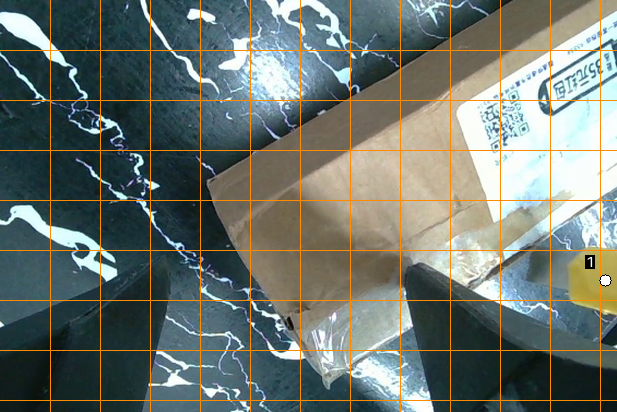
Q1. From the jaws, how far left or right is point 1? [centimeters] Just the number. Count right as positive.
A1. 9.8

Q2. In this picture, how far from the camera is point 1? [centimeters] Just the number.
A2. 13.0

